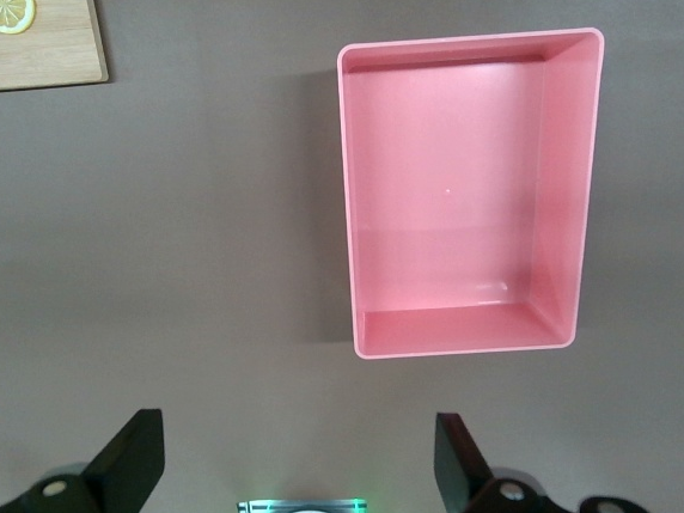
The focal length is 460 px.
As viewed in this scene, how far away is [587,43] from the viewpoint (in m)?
0.428

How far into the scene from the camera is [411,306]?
23.72 inches

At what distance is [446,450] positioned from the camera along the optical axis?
0.434 ft

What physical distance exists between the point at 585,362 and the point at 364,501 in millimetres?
382

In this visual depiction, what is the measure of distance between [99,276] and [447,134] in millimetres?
468

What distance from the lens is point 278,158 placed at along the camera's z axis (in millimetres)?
543

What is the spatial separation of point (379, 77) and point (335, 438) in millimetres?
489

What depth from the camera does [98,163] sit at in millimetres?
543

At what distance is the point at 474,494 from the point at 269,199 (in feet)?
1.573

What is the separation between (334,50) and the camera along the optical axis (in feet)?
1.666

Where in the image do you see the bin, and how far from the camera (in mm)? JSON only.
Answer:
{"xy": [565, 193], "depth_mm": 495}

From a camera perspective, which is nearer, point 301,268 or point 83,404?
point 301,268

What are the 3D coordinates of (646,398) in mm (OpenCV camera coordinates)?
(425, 199, 649)

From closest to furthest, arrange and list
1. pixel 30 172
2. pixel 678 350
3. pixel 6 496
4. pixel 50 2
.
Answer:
pixel 50 2
pixel 30 172
pixel 678 350
pixel 6 496

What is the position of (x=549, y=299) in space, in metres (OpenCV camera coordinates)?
(0.244, 0.051, 0.548)

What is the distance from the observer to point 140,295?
0.596m

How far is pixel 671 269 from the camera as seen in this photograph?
58.9 centimetres

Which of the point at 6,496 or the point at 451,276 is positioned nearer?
the point at 451,276
